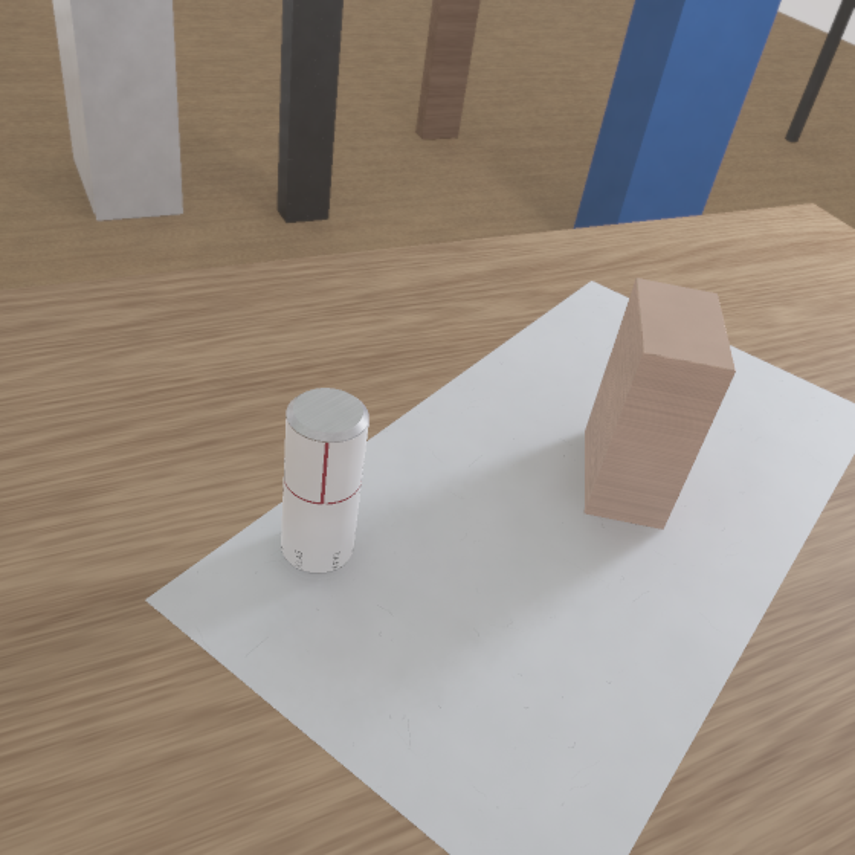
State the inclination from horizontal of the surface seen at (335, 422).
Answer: Roughly 0°.
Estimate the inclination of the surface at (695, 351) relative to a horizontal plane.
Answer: Roughly 0°.
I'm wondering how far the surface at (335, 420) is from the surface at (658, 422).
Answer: Roughly 9.7 inches.
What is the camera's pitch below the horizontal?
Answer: Roughly 40°.
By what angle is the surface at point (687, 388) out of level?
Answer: Roughly 90°.
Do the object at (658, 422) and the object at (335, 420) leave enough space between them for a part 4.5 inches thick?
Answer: Yep.
